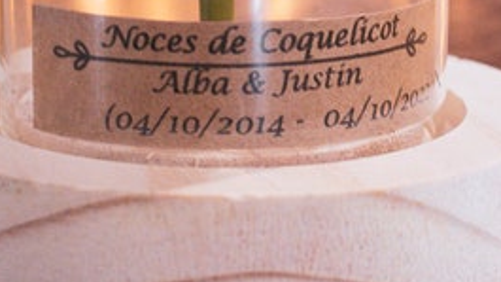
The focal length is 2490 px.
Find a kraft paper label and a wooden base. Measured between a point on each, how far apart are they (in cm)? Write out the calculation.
Kraft paper label: at (233, 80), depth: about 36.7 cm
Wooden base: at (214, 237), depth: about 34.5 cm
Difference in the image plane: about 2.0 cm
Depth difference = 36.7 - 34.5 = 2.2 cm
Straight-line distance = sqrt(difference in the image plane^2 + depth difference^2) = sqrt(2.0^2 + 2.2^2) = 3.0 cm
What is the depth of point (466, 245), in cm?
36.0
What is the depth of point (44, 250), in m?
0.350
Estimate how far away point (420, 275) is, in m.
0.355
